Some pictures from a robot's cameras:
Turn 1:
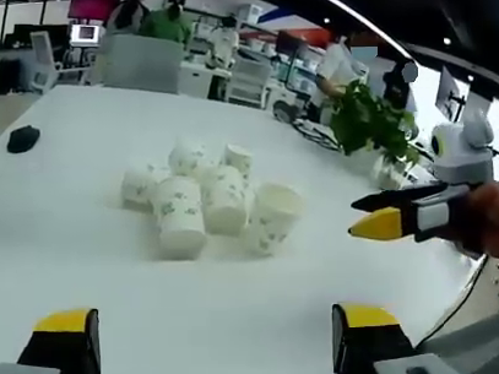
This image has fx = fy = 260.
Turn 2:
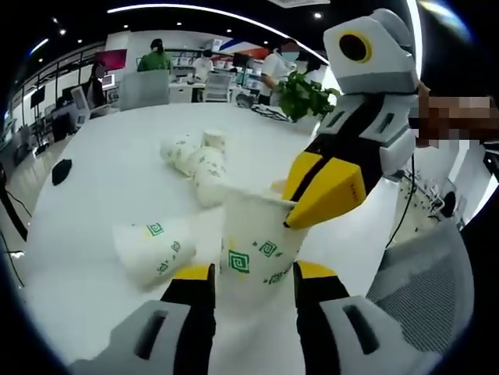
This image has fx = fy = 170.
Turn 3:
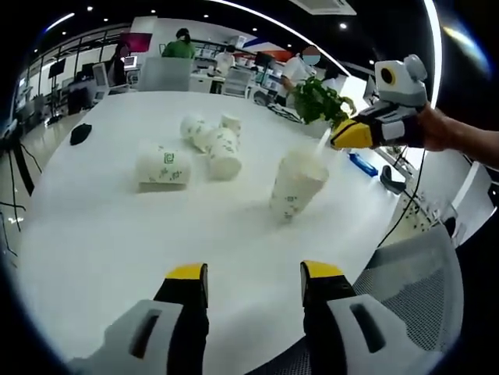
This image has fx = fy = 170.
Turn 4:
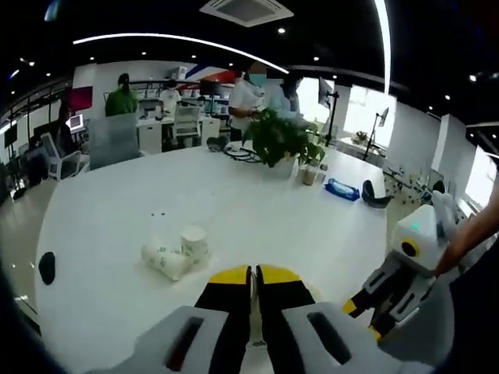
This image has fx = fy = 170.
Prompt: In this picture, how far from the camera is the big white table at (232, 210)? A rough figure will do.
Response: 52 centimetres

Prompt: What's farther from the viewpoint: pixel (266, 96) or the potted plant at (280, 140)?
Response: pixel (266, 96)

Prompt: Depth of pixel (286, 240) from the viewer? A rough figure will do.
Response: 43 centimetres

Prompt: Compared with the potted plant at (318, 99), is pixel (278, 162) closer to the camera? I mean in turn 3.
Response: yep

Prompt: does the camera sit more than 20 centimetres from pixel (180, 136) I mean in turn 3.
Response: yep

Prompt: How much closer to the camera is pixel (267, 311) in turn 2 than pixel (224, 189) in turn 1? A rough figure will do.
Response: 22 centimetres

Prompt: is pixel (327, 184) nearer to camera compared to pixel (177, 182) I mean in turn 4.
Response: nope

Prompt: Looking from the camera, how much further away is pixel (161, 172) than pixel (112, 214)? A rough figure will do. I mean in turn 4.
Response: 30 centimetres

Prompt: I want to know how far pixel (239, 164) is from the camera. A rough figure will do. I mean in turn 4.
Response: 90 centimetres

